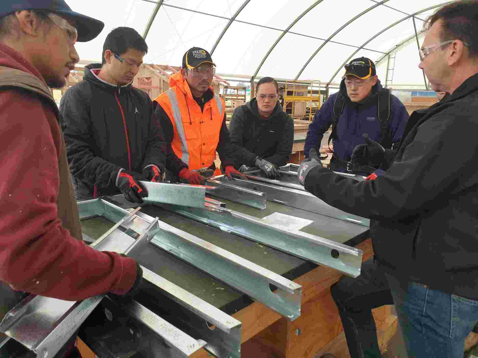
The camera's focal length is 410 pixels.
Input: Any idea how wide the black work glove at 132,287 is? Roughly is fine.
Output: 0.1 m.
